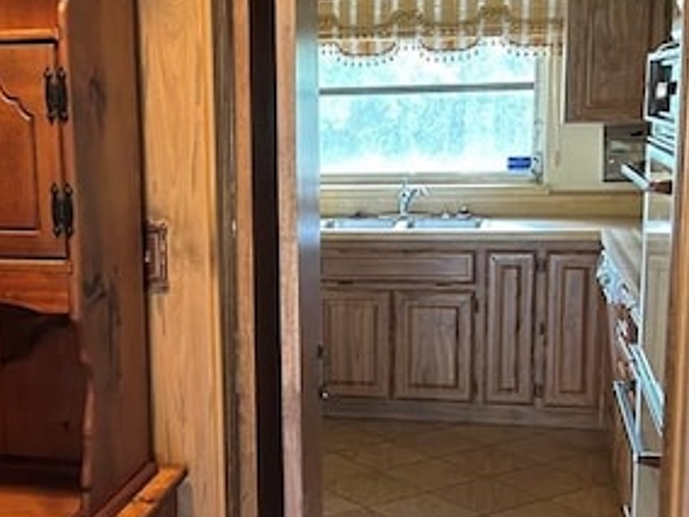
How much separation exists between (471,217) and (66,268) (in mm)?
3881

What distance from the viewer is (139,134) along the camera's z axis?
208cm

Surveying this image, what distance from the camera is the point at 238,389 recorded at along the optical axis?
2.19 meters

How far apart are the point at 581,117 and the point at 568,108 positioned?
7cm

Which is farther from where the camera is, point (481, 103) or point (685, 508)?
point (481, 103)

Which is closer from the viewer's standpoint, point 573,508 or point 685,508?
point 685,508

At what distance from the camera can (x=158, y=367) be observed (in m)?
2.15

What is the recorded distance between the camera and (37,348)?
2.18 meters

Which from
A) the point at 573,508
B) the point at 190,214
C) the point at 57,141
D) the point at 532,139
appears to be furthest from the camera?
the point at 532,139

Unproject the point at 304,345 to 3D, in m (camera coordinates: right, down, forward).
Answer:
(-0.08, 0.18, 2.27)

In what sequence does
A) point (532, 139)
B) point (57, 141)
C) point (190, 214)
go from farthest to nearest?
1. point (532, 139)
2. point (190, 214)
3. point (57, 141)

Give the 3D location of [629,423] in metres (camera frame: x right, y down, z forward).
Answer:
(0.89, 0.52, 3.62)

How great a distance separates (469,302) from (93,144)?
344 cm

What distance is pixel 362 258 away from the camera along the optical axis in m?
5.13

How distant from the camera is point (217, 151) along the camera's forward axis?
210 centimetres

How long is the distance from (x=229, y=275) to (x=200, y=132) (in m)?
0.28

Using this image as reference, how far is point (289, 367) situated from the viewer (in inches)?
87.4

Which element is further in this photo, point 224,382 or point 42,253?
point 224,382

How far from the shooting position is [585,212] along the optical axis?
217 inches

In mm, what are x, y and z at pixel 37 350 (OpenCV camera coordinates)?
(-611, 184, 2180)

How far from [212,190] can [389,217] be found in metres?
3.53

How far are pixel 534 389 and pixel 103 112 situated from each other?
3630mm

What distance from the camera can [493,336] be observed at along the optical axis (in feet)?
16.9
